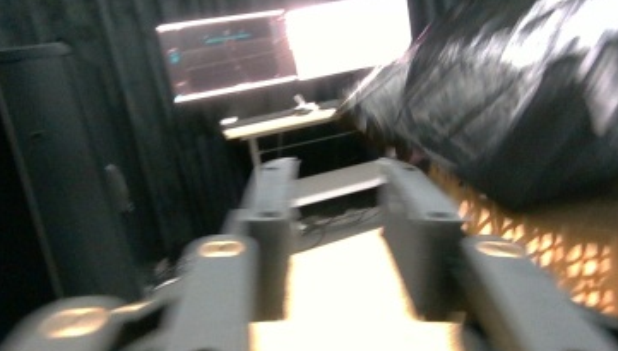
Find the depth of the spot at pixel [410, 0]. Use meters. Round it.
About 2.14 m.

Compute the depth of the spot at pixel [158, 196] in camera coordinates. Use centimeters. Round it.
About 196 cm.

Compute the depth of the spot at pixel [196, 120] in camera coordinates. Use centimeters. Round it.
About 195 cm.

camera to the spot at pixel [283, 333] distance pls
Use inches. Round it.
About 16 in.

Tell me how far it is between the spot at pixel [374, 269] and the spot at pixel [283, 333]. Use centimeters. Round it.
About 15 cm.

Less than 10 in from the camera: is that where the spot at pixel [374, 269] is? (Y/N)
N.

